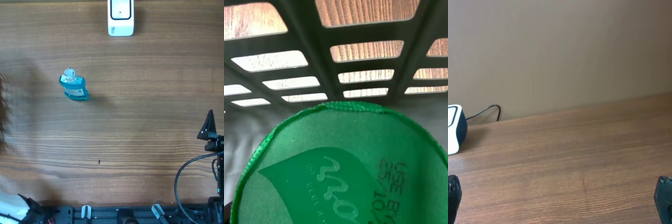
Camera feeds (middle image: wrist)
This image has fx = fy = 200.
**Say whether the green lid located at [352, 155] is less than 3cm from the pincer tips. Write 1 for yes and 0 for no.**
0

